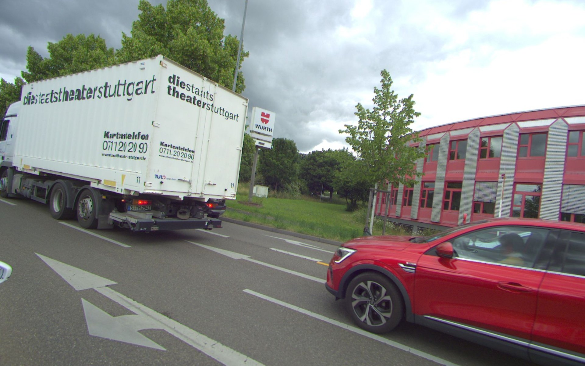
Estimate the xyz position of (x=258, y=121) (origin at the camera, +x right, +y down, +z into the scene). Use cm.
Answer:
(-316, -598, 2690)

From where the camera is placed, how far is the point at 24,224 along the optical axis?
677cm

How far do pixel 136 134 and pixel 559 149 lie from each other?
20.2 meters

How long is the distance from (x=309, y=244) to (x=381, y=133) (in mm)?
4295

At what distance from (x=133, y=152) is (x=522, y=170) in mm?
20016

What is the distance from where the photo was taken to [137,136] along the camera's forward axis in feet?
19.6

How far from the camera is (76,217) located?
26.2 feet

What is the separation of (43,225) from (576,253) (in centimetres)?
939

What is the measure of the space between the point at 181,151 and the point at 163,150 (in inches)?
17.0

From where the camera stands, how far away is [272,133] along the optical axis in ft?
91.1

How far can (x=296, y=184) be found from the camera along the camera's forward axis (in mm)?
56059

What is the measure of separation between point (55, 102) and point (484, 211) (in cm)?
2273

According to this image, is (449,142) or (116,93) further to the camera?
(449,142)

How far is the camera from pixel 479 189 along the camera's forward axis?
62.6 ft

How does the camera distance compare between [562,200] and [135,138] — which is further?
[562,200]

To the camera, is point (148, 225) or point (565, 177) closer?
point (148, 225)

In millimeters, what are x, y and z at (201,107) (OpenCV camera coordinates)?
(-2048, -1802, 6699)

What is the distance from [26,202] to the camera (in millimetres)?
10166

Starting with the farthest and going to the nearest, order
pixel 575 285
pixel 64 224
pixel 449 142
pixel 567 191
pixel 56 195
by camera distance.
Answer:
pixel 449 142 > pixel 567 191 > pixel 56 195 > pixel 64 224 > pixel 575 285

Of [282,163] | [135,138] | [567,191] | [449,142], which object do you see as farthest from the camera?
[282,163]

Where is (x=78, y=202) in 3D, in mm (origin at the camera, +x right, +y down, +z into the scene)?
(-5365, 260, 7490)

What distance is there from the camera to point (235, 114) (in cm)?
761

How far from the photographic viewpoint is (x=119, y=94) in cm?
649
